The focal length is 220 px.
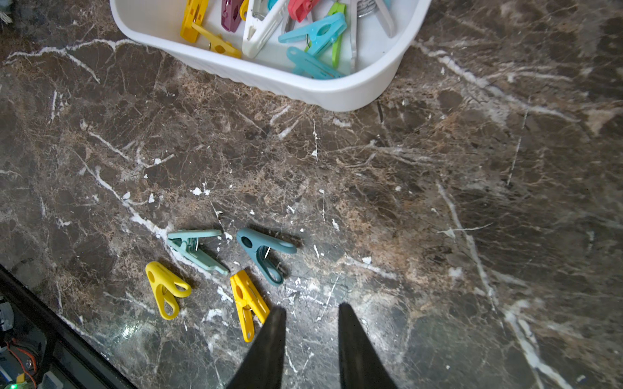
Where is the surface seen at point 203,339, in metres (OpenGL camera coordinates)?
(-0.106, -0.136, -0.218)

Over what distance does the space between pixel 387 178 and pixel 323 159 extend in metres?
0.054

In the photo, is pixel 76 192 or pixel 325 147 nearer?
pixel 325 147

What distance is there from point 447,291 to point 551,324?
0.060 metres

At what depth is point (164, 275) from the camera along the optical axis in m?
0.219

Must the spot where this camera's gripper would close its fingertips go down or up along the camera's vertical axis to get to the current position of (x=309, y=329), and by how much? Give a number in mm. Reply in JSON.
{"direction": "down", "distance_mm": 58}

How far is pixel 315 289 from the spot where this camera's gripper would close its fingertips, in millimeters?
94

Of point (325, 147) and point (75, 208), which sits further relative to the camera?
point (75, 208)

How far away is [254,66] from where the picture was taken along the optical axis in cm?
13.4

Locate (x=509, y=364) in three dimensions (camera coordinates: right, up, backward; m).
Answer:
(0.134, -0.107, -0.146)

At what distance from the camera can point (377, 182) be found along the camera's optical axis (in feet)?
0.573

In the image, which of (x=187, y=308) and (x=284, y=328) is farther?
(x=187, y=308)

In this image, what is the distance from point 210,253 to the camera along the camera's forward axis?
0.218m

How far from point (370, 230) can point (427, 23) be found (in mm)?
156

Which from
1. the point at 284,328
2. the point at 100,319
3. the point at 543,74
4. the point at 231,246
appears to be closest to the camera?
the point at 284,328

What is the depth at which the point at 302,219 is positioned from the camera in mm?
191

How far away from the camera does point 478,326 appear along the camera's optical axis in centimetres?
15.2

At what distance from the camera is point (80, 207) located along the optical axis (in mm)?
277

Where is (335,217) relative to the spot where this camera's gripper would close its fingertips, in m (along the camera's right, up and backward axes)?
(0.020, 0.032, -0.088)

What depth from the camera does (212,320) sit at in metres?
0.215

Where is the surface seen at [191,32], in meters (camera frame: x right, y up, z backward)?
(-0.119, 0.151, -0.220)

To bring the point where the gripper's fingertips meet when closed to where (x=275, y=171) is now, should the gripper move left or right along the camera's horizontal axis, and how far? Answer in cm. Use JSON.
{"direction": "left", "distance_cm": 3.3}

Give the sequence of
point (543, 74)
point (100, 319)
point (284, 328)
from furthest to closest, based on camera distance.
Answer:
point (100, 319)
point (543, 74)
point (284, 328)

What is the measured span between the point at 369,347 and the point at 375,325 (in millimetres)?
117

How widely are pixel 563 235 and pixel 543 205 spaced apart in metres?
0.020

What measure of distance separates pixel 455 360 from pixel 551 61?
203 millimetres

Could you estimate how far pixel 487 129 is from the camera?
6.08 inches
